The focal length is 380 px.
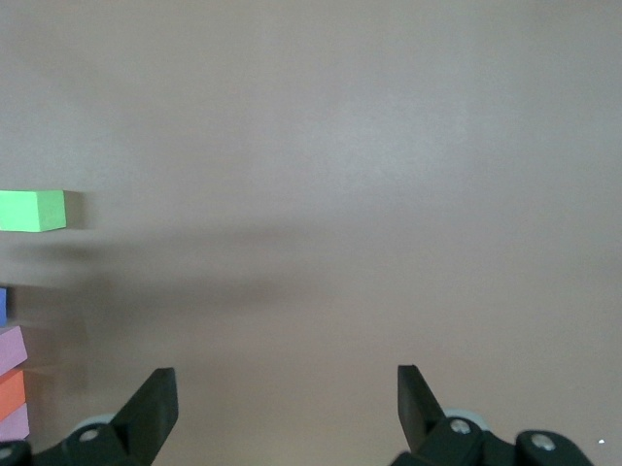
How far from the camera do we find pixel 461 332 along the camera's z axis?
62.3 cm

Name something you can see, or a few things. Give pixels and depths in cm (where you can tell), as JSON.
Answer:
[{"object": "orange block", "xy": [11, 393]}, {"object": "pink block", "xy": [11, 350], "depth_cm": 60.0}]

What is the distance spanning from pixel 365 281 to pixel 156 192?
365mm

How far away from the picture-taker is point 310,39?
563 millimetres

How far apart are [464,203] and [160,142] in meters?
0.487

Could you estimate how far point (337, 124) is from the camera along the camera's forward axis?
580 mm

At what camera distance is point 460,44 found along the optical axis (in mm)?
560

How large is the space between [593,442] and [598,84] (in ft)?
1.950

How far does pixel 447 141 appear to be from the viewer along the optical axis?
581 mm

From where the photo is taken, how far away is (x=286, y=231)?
60.4 centimetres

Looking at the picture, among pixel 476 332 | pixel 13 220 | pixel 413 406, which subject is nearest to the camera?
pixel 413 406

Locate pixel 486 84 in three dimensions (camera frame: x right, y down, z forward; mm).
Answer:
(263, -228, 568)

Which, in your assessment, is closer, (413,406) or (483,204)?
(413,406)

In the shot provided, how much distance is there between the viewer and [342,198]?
0.596 meters

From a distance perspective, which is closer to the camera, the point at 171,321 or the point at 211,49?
the point at 211,49

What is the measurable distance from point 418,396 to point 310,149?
1.641ft

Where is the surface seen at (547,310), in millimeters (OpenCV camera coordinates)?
(387, 125, 615)

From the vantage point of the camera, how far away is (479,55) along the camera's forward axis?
0.562m
